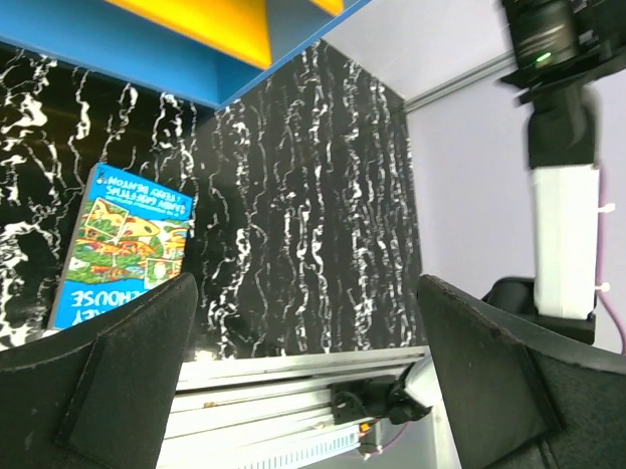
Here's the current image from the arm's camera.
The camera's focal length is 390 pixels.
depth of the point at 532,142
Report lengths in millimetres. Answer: 378 mm
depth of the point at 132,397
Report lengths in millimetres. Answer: 100 mm
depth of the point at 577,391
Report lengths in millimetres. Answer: 67 mm
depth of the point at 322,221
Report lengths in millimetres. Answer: 777 mm
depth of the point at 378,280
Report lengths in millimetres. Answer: 870 mm
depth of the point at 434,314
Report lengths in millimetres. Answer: 143 mm
